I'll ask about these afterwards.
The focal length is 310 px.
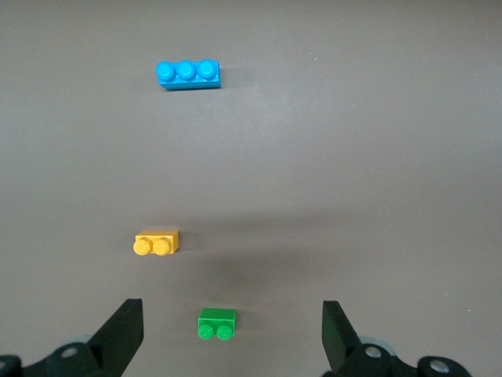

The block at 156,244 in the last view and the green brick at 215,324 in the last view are 17.2 centimeters apart.
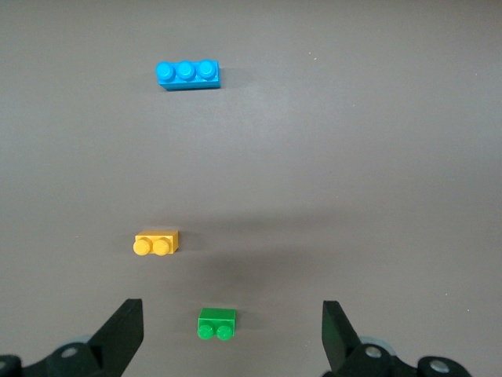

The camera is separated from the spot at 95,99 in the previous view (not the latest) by 51.1 centimeters.
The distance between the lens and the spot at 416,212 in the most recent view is 53.8 centimeters.
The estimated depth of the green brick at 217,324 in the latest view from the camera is 51.5 centimeters.
